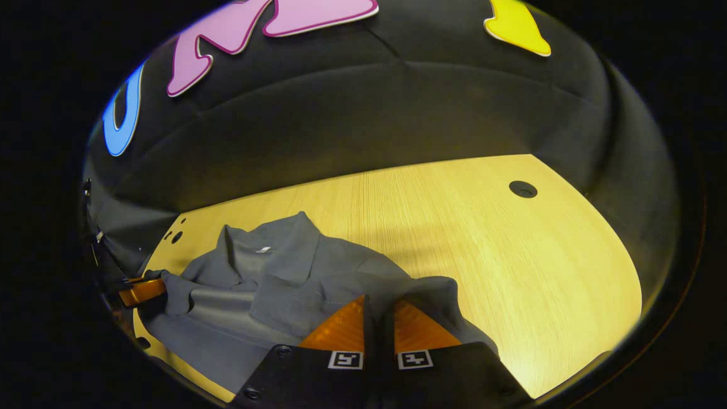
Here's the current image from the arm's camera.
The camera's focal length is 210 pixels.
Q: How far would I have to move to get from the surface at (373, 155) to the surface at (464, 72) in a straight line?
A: 249 mm.
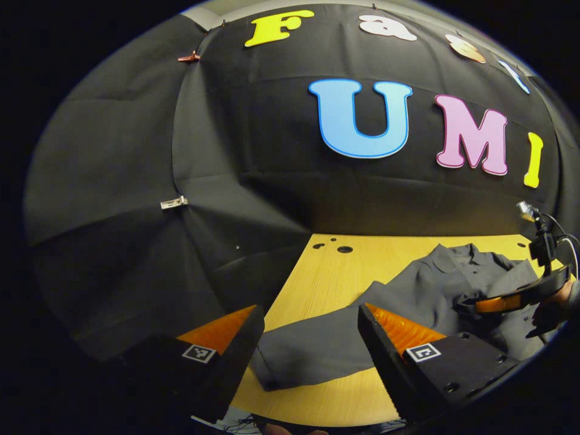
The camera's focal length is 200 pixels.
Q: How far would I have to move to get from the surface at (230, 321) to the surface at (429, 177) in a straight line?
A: 707 mm.
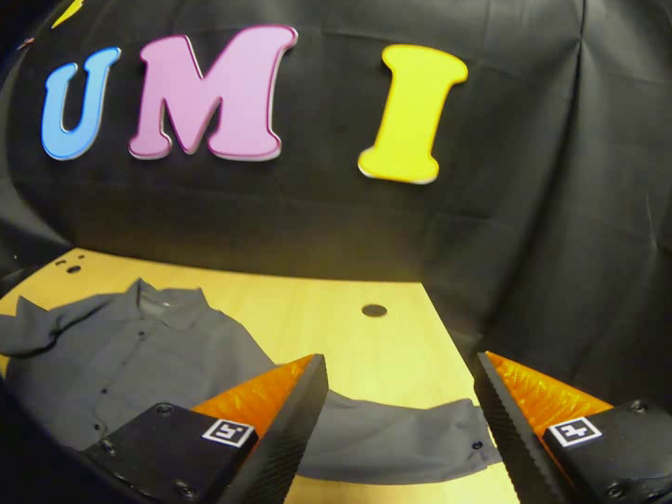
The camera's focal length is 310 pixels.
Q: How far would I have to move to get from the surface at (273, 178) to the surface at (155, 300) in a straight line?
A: 415 mm.
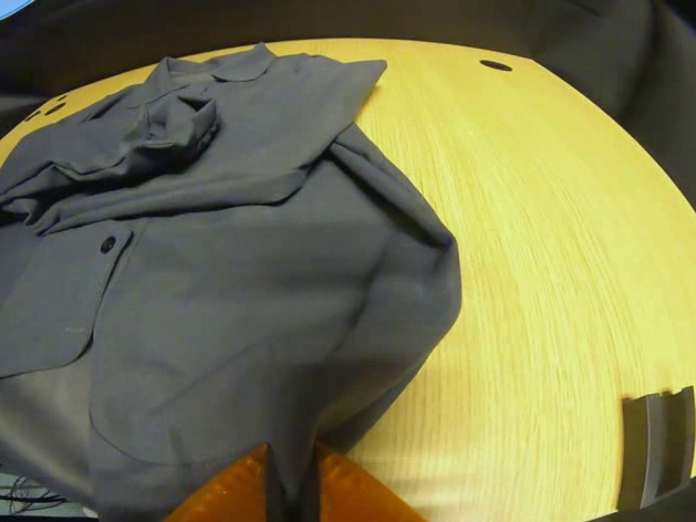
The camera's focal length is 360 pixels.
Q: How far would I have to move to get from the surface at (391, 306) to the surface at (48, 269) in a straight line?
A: 250 mm.
